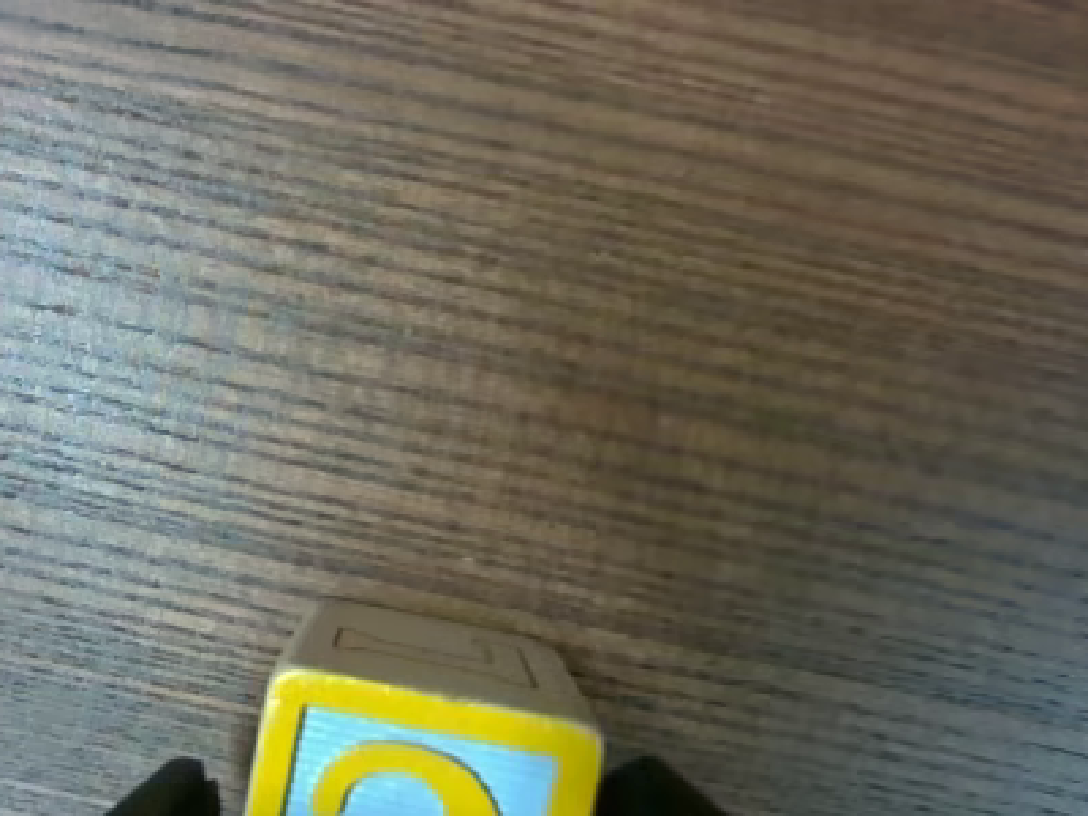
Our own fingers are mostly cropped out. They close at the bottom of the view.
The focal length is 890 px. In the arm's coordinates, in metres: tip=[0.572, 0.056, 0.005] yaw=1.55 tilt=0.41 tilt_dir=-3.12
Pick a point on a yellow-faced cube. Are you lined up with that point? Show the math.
Yellow-faced cube: at (431, 743)
Where the gripper would land: (417, 804)
Offset right in the picture ≈ 0.001 m
Offset up in the picture ≈ 0.010 m
Picture right, in the arm's axes = (cos(yaw), sin(yaw)) = (cos(1.55), sin(1.55)) = (0.021, 1.000)
Picture up, in the arm's axes = (-sin(yaw), cos(yaw)) = (-1.000, 0.021)
Move = offset right · picture right + offset up · picture up = 0.001 · (0.021, 1.000) + 0.010 · (-1.000, 0.021) = (-0.010, 0.001) m
Target = tip + move = (0.572, 0.056) + (-0.010, 0.001) = (0.562, 0.057) m
Distance to move = √((-0.010)² + 0.001²) = 0.010 m
Lined up (within 0.02 m)? 0.010 < 0.02, so yes
